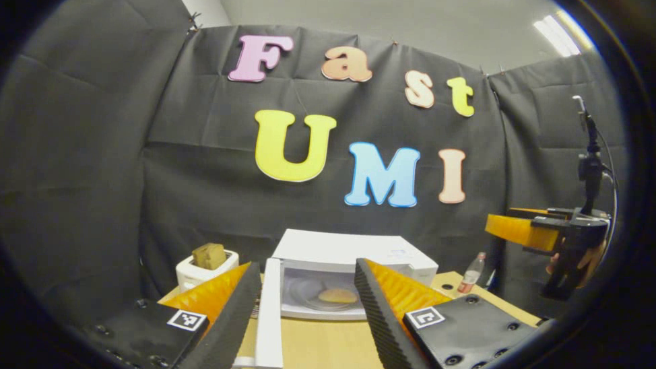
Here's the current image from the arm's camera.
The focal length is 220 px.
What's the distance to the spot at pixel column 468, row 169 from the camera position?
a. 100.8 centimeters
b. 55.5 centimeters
a
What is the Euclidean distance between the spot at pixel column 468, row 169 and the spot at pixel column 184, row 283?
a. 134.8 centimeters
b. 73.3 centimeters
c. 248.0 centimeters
a
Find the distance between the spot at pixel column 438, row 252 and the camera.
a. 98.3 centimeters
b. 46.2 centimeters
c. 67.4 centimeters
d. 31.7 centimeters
a
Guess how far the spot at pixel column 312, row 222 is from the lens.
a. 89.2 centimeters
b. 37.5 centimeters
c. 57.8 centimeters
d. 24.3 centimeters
a
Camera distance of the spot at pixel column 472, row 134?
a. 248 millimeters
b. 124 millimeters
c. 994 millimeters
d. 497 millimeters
c
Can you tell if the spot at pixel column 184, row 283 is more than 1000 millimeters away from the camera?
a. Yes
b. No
b
